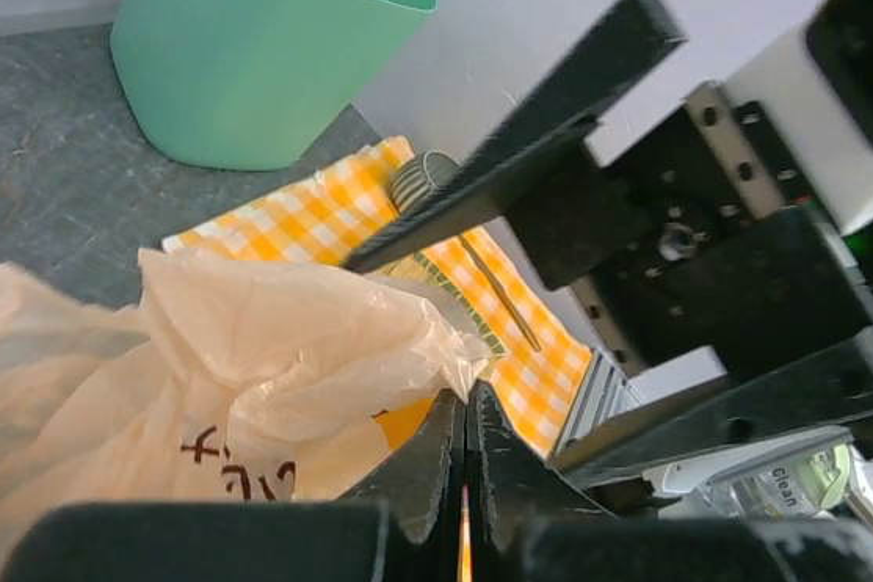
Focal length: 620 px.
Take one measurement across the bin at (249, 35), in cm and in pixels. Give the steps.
Actual span ≈ 28.1 cm
Edge pixels: (113, 52), (394, 52)
Span in the image = 394 − 113 = 281 px
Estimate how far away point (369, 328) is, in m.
0.165
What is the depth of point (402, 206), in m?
0.792
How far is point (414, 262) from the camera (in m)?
0.744
